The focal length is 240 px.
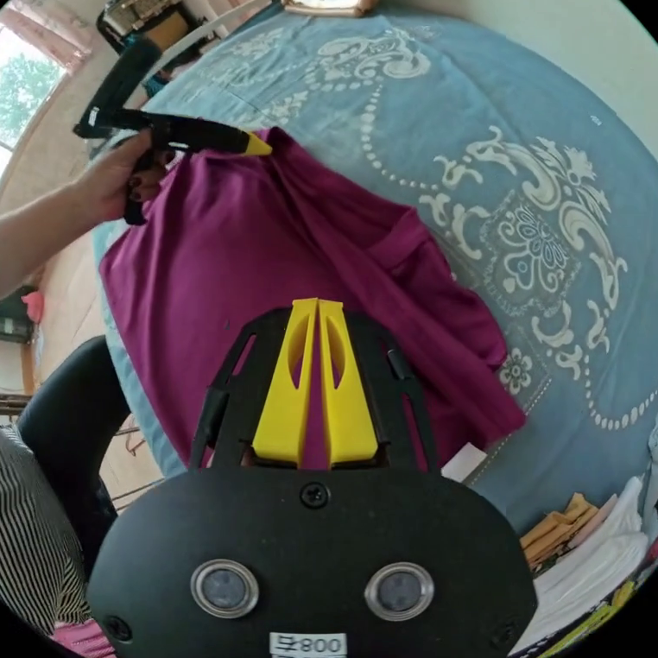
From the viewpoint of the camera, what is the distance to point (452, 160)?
0.285 meters

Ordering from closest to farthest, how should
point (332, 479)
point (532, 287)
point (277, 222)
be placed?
point (332, 479)
point (532, 287)
point (277, 222)

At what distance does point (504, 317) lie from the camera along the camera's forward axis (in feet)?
0.840

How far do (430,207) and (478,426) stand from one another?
0.280m

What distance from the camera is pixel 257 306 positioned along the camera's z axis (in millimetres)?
329

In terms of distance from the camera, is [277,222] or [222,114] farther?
[222,114]

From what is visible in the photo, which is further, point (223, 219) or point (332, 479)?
point (223, 219)

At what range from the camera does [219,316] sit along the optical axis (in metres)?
0.343

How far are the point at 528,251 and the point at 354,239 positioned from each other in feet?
0.802

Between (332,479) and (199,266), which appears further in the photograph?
(199,266)

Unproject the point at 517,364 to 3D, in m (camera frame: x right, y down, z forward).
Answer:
(0.232, 0.048, 0.247)

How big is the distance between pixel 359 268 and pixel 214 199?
1.002 ft

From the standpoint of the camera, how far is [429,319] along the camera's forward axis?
0.861 feet

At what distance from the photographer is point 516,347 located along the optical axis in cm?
24.9

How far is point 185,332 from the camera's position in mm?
353

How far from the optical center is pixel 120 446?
154.5cm

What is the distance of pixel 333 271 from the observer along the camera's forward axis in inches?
12.22

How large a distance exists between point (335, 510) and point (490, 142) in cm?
48.2

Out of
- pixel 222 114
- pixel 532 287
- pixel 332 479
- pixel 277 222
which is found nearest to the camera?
pixel 332 479

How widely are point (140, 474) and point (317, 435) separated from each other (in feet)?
7.366

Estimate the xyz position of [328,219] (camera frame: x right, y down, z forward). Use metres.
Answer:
(0.000, -0.152, 0.317)

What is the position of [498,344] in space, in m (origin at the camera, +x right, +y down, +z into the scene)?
(0.194, 0.021, 0.239)

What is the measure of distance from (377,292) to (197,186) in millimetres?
414
